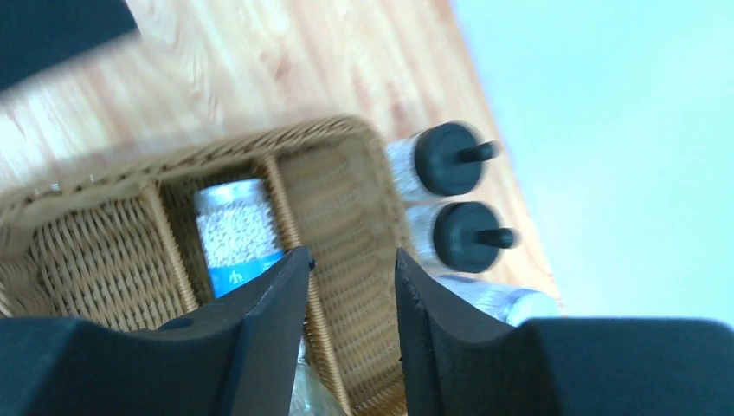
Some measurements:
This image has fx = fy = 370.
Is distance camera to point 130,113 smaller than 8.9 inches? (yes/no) no
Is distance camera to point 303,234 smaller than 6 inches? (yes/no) no
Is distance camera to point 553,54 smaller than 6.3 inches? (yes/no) no
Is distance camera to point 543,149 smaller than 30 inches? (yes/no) yes
